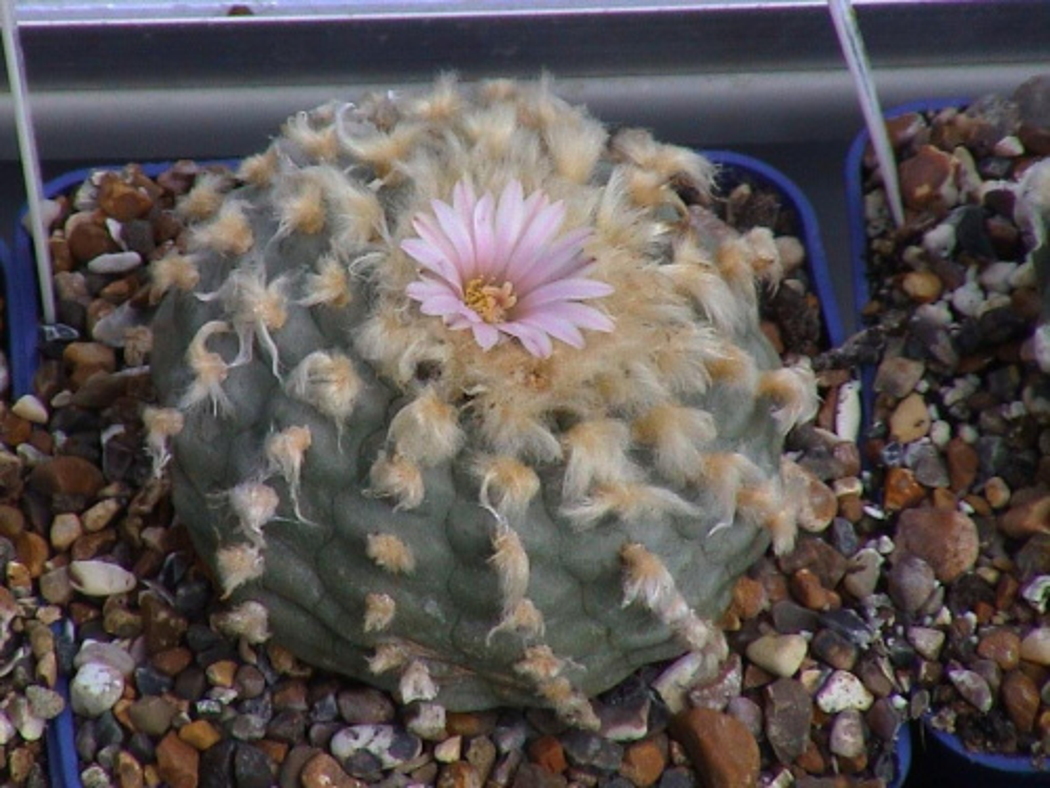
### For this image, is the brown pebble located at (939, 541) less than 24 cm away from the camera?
no

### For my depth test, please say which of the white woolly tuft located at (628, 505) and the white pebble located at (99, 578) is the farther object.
white pebble

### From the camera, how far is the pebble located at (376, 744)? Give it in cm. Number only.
30.7

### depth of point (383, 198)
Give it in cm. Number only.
28.0

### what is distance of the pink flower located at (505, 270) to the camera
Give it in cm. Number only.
27.0

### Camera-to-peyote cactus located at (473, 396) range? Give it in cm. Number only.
26.6

